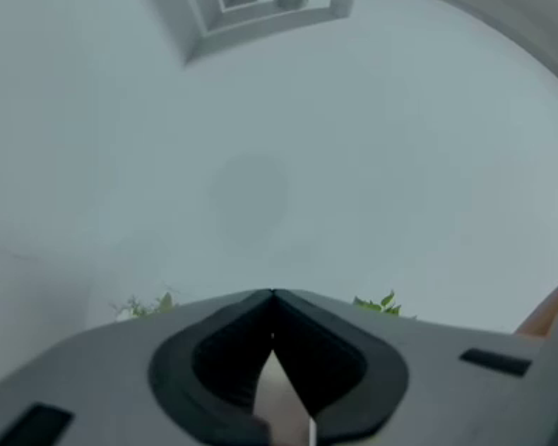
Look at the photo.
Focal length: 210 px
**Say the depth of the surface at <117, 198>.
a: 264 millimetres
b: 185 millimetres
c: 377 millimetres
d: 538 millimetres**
d

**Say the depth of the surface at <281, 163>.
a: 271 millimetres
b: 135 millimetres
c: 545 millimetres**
c

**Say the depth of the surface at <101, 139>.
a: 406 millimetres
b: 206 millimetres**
a

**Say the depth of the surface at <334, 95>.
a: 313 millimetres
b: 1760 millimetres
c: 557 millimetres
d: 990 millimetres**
c

